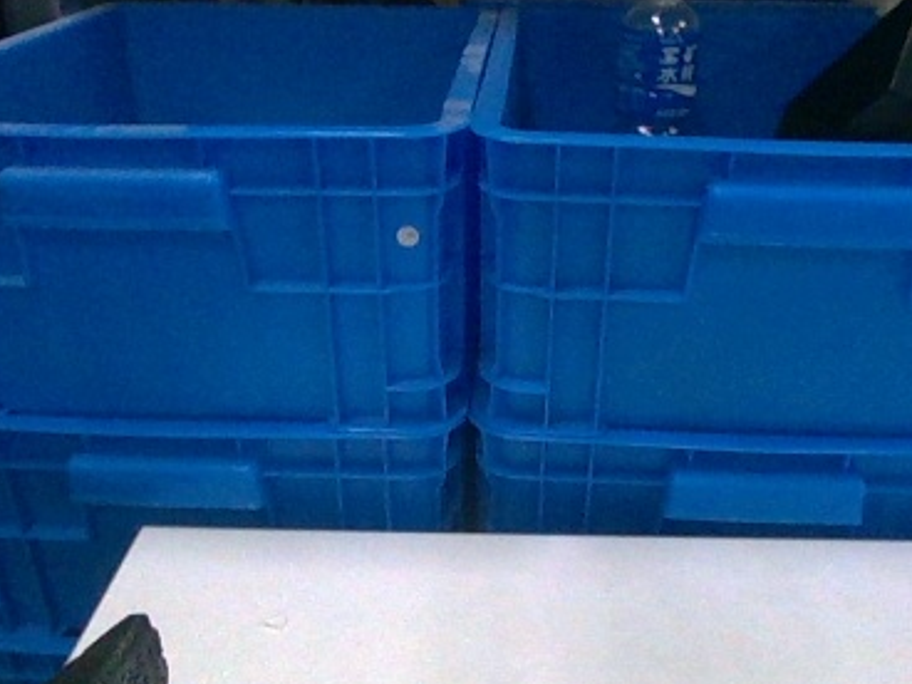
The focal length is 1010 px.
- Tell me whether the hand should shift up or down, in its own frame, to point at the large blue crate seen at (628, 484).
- Down.
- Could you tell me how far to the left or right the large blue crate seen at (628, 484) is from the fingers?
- Right by 6 centimetres.
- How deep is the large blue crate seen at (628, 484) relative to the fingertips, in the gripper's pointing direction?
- About 37 centimetres.
